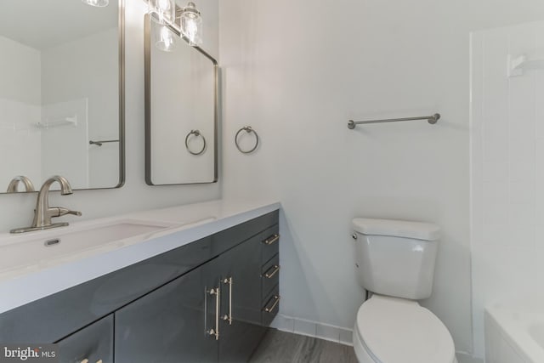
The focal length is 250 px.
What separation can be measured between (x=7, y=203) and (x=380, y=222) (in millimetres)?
1636

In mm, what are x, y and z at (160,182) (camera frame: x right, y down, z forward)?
(-624, 5, 1413)

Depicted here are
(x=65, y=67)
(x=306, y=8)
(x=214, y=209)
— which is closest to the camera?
(x=65, y=67)

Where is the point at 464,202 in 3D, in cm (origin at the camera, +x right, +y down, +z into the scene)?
(109, 12, 143)

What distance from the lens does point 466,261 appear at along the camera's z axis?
143cm

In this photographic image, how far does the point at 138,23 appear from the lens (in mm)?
1292

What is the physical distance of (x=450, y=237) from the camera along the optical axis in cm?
145

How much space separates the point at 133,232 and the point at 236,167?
0.95 m

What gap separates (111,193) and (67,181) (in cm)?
25

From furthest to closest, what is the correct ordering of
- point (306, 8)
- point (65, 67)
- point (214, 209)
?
point (306, 8) → point (214, 209) → point (65, 67)

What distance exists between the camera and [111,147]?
116 cm

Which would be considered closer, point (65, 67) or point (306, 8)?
point (65, 67)

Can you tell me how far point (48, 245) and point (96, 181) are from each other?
1.07 ft

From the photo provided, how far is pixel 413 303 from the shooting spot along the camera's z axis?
1307 mm

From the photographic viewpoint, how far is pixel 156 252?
0.76 meters

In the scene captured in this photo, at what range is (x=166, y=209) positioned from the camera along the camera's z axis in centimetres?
142

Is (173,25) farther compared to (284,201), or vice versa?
(284,201)

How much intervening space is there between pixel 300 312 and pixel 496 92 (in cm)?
178

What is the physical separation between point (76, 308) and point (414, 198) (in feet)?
5.26

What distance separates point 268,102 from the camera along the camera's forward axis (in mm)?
1838

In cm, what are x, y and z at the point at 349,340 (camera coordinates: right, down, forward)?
(51, 104, 165)

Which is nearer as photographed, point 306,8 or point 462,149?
point 462,149

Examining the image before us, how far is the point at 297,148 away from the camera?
175 centimetres
